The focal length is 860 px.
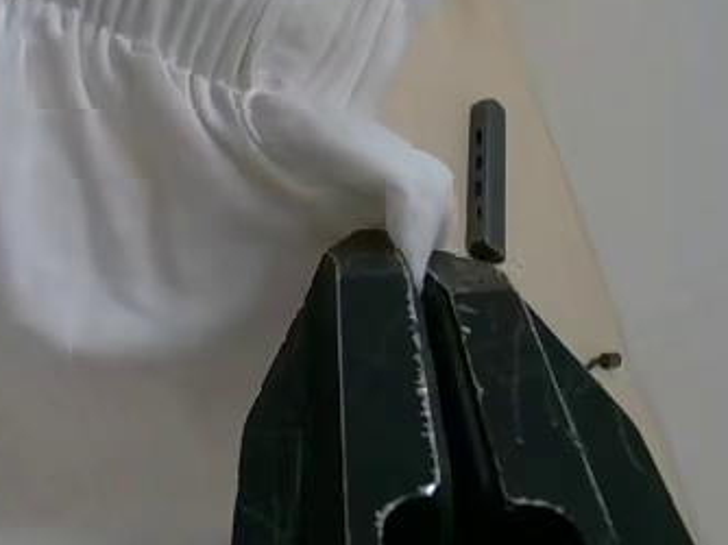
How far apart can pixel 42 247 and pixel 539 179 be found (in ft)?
1.87

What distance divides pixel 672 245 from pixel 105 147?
0.58 m

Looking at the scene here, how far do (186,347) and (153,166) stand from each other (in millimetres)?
23

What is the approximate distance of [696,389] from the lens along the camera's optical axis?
0.65 m

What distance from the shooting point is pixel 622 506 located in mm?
61

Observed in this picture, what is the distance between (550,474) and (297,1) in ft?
0.23

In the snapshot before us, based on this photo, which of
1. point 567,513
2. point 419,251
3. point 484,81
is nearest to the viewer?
point 567,513

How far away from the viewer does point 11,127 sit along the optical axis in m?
0.11

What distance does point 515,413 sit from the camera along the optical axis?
65 mm

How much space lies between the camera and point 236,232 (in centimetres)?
10.2

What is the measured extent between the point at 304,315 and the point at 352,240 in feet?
0.03

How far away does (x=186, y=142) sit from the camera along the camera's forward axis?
0.339 ft

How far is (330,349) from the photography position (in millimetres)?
70

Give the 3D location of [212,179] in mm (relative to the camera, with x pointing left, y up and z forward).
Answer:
(18, 11, 102)

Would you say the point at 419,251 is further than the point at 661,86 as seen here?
No

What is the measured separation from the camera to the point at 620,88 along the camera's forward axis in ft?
2.05

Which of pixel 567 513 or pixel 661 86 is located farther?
pixel 661 86

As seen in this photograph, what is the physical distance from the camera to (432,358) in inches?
2.78

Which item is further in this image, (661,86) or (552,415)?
(661,86)

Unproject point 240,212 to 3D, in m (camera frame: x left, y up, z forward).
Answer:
(0.014, 0.007, 0.101)

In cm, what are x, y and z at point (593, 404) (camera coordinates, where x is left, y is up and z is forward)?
(-1.8, -1.0, 6.7)

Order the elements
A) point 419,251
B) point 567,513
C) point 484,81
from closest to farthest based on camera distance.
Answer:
point 567,513 → point 419,251 → point 484,81

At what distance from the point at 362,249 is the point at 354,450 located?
25mm
